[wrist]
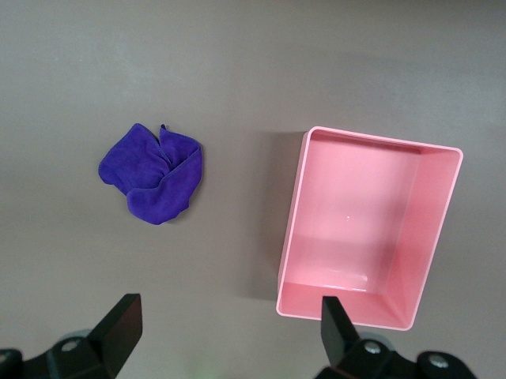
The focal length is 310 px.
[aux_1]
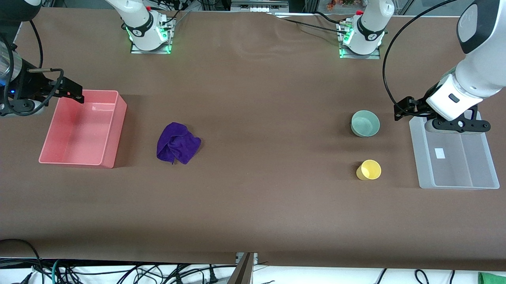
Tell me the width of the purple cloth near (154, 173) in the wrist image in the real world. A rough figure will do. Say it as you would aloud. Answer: Seventeen centimetres
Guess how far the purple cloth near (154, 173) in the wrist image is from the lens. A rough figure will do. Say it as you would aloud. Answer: Fifty-four centimetres
